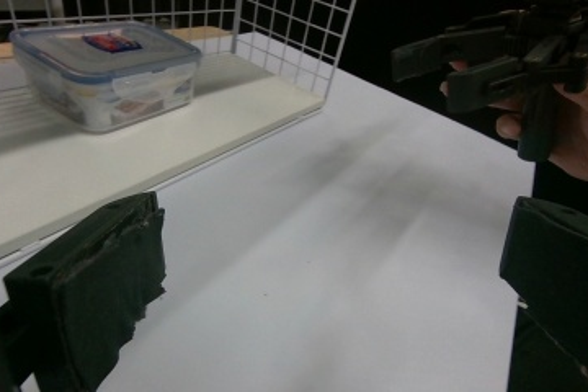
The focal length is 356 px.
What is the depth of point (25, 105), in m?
0.28
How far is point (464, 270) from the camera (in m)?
0.28
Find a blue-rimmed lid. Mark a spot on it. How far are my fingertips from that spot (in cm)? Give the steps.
Where the fingertips would meet: at (329, 219), depth ≈ 11.4 cm
Blue-rimmed lid: at (107, 74), depth ≈ 24.7 cm
Forward = object depth − fingertip depth = 24.7 − 11.4 = 13.3 cm
Right of the fingertips ≈ -14.4 cm
Down from the fingertips ≈ -9.3 cm
Distance = √(forward² + right² + down²) = √(13.3² + (-14.4)² + (-9.3)²) = 21.7 cm
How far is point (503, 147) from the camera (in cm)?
49.9
